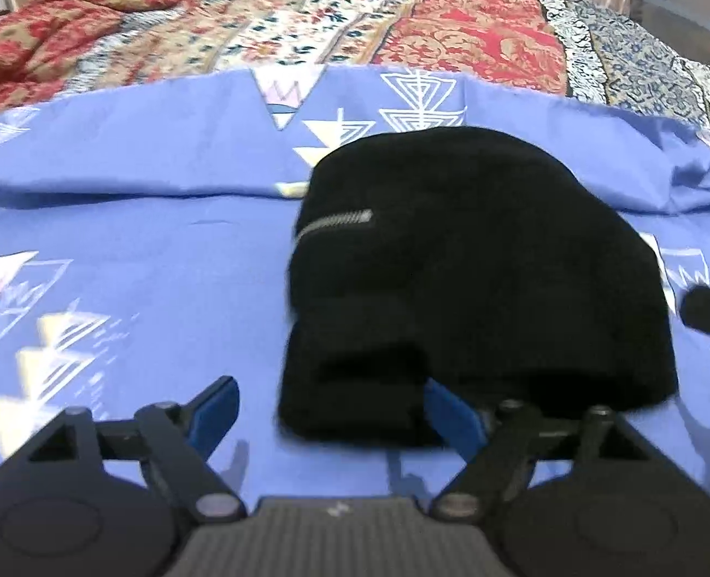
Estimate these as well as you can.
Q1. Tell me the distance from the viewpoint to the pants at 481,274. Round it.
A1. 8 inches

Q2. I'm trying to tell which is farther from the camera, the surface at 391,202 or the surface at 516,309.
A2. The surface at 391,202

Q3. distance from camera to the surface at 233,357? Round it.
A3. 10 inches

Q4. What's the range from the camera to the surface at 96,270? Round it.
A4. 11 inches

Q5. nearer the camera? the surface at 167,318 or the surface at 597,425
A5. The surface at 597,425

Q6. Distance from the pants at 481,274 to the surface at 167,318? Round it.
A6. 8 inches

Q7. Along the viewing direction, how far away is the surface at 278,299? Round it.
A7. 11 inches

